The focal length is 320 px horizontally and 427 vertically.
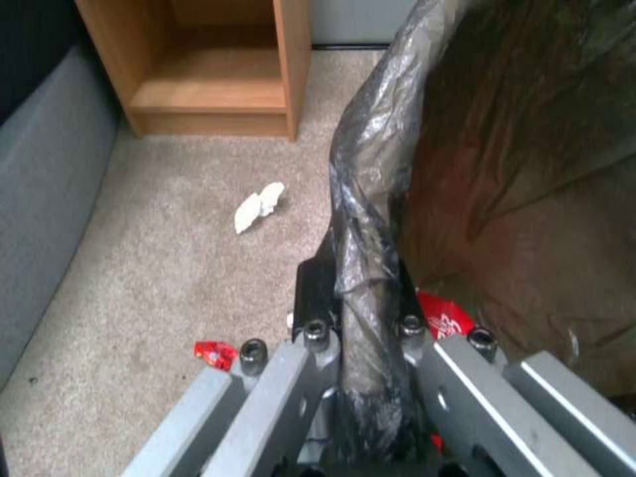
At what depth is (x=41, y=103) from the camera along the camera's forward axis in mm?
490

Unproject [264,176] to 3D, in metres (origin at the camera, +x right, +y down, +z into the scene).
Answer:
(-0.119, -0.108, 0.724)

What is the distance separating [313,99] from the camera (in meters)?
0.86

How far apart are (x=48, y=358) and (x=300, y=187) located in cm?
49.4

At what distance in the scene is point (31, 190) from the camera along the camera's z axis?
1.513ft

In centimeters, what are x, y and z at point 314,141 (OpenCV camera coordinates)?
(-0.7, -17.8, 77.3)

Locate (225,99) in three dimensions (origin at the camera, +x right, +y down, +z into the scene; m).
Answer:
(-0.215, -0.251, 0.759)

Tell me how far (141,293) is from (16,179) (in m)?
0.22

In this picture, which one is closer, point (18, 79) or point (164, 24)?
point (18, 79)

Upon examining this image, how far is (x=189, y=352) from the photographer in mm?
529

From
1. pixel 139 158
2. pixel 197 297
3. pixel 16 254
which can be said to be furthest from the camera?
pixel 139 158

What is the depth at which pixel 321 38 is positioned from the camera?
3.140 feet

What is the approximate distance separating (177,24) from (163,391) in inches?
31.84

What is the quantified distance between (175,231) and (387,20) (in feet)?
2.27

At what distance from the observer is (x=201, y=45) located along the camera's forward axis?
34.89 inches

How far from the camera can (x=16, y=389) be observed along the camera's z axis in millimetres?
492

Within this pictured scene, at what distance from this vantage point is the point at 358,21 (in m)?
0.91

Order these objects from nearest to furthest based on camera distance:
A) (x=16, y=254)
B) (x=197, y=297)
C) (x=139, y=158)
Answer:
1. (x=16, y=254)
2. (x=197, y=297)
3. (x=139, y=158)

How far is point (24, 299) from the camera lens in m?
0.46

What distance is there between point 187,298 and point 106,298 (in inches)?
5.68

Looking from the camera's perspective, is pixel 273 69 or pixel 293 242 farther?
pixel 273 69

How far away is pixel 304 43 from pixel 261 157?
272 millimetres

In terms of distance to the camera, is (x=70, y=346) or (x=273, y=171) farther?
(x=273, y=171)
